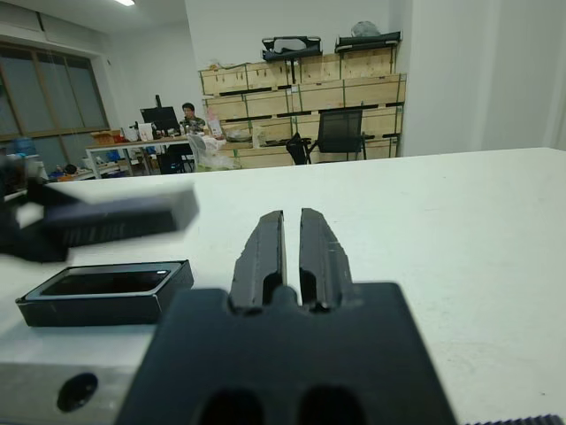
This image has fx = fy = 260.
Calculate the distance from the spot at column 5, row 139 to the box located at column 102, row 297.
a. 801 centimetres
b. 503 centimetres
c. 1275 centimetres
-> b
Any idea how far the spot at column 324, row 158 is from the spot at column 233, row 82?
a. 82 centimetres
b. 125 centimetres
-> b
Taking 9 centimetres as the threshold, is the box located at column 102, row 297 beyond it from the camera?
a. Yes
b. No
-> a
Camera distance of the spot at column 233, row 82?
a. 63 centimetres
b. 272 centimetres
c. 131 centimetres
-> b
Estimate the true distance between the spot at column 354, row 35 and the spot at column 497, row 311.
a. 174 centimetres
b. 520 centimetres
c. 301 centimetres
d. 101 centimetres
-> c
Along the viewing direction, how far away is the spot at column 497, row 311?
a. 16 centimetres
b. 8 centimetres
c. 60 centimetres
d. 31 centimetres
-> a
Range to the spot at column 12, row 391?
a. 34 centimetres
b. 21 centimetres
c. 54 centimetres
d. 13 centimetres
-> d
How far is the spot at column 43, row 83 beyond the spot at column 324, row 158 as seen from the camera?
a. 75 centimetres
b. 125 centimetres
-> b
